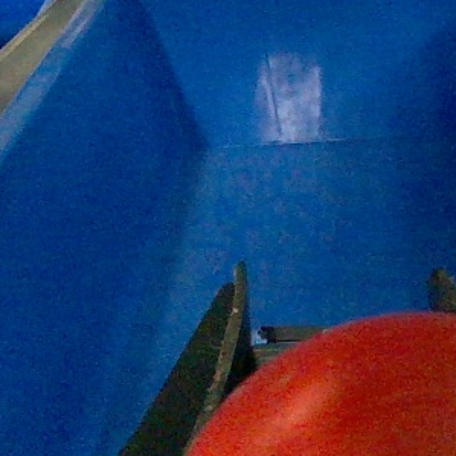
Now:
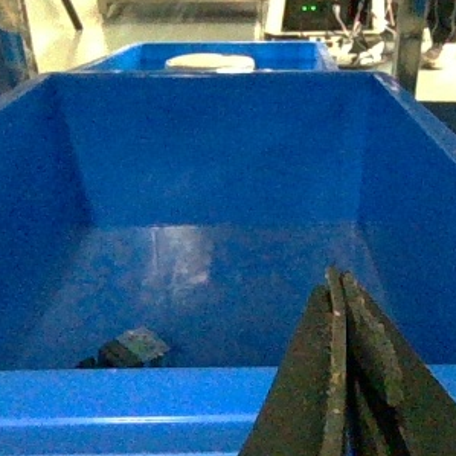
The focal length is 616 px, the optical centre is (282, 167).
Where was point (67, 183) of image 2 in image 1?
[169, 107]
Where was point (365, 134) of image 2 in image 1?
out of view
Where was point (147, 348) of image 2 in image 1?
hidden
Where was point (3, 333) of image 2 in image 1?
[122, 343]
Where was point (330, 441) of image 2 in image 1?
on the gripper
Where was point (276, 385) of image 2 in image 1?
on the gripper
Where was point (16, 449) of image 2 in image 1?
out of view
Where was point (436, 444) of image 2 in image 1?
on the gripper
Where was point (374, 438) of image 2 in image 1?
on the gripper
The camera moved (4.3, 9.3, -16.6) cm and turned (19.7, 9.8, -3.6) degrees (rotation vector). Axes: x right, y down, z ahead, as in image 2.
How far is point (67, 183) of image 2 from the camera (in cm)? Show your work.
Match in image 1: (169, 107)
Lens distortion: small
With the camera's turn undone = (169, 107) rotated by (-19.7, -9.8, 3.6) degrees = (47, 314)
Disparity in y = 314 - 183 = 131 px
Pixels from centre = 314 - 167 = 147 px
Depth = (focal length * move down - pixels from centre * move ahead) / disparity = (616 * 9.3 - 147 * (-16.6)) / 131 = (5728.8 - (-2440.2)) / 131 = 8169 / 131 = 62.4 cm
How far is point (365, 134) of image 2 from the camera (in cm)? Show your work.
Match in image 1: out of view, so can't triangulate
Depth by eye ~ 63.0 cm
